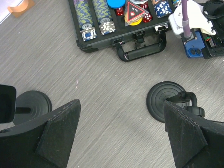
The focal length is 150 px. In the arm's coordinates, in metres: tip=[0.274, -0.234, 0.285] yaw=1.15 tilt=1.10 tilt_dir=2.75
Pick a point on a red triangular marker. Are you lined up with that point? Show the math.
Red triangular marker: pixel (133, 10)
Spot straight below the gripper: (129, 113)
Gap right in the picture ~ 0.017 m
Gap up in the picture ~ 0.267 m
Picture right, in the arm's axes = (cos(yaw), sin(yaw)) = (cos(1.15), sin(1.15)) = (0.408, 0.913)
Picture up, in the arm's axes = (-sin(yaw), cos(yaw)) = (-0.913, 0.408)
Move = gap right * picture right + gap up * picture up = 0.017 * (0.408, 0.913) + 0.267 * (-0.913, 0.408) = (-0.237, 0.124) m
New position = tip + move = (0.274, -0.234) + (-0.237, 0.124) = (0.037, -0.110) m
Distance to move = sqrt((-0.237)**2 + 0.124**2) = 0.267 m
Lined up (within 0.02 m)? 0.267 >= 0.02, so no
